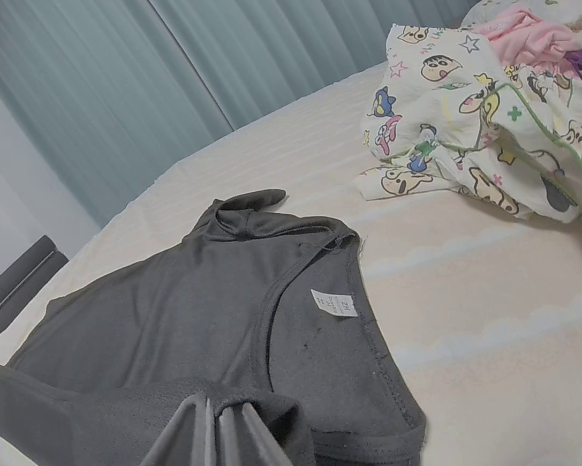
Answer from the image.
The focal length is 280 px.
the surface at x=380, y=116 z-depth ... 366 millimetres
farther from lens, the surface at x=160, y=37 or the surface at x=280, y=340 ... the surface at x=160, y=37
d(the surface at x=380, y=116, the surface at x=78, y=44) ... 2050 millimetres
Euclidean distance the surface at x=280, y=340 to the surface at x=160, y=37 ... 1812 millimetres
the surface at x=201, y=227 distance from viewpoint ... 404 millimetres
camera depth of the surface at x=78, y=44 ... 1278 millimetres
